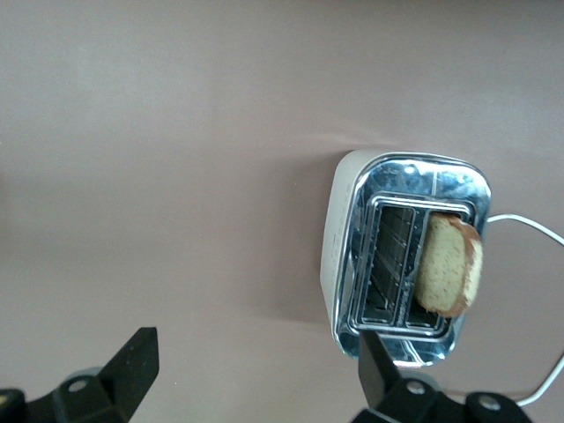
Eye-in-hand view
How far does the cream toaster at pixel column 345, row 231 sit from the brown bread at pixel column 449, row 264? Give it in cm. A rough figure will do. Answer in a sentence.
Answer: From the brown bread at pixel column 449, row 264 to the cream toaster at pixel column 345, row 231 it is 11 cm.
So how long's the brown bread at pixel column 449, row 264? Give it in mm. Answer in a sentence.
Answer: Tip to tip, the brown bread at pixel column 449, row 264 measures about 103 mm.
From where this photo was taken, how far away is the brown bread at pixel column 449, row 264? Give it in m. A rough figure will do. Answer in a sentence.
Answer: Seen from the camera, the brown bread at pixel column 449, row 264 lies at a depth of 0.35 m.
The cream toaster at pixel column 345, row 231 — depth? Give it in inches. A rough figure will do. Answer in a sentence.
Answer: The cream toaster at pixel column 345, row 231 appears at a camera distance of 15 in.
